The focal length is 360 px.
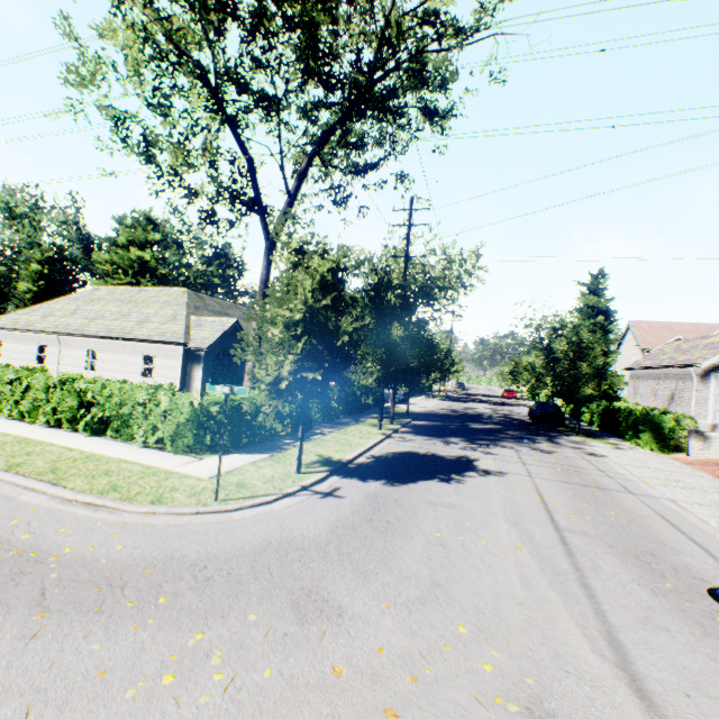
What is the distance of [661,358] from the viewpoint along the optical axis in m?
26.6

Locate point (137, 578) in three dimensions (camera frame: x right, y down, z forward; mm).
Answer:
(-2867, 2823, 4645)

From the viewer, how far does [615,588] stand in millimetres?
5430

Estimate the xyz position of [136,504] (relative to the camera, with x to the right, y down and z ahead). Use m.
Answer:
(-4.09, 2.67, 6.59)

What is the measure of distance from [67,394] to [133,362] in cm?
1264

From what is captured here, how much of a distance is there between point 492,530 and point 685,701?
361 centimetres

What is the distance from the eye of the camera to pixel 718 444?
16422 mm

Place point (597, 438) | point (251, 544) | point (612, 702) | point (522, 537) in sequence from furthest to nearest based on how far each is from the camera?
point (597, 438)
point (522, 537)
point (251, 544)
point (612, 702)

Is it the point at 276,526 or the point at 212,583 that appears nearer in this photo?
the point at 212,583

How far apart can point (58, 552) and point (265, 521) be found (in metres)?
2.94

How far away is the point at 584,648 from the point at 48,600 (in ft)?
20.2

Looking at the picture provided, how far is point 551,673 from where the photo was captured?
3721 mm

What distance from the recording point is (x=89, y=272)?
71.8 m

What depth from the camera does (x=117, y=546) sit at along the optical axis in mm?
5320

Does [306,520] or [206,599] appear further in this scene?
[306,520]

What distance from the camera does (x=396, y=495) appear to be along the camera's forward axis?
8.59m

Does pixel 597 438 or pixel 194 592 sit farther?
pixel 597 438

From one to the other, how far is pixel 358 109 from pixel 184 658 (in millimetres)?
18716

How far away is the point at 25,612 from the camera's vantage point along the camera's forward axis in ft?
12.8

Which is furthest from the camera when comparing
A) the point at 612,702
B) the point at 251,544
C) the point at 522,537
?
the point at 522,537

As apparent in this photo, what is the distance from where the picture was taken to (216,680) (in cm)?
329

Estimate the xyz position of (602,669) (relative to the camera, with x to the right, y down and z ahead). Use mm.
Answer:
(2598, 3306, 3840)

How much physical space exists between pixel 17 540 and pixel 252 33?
1504 cm
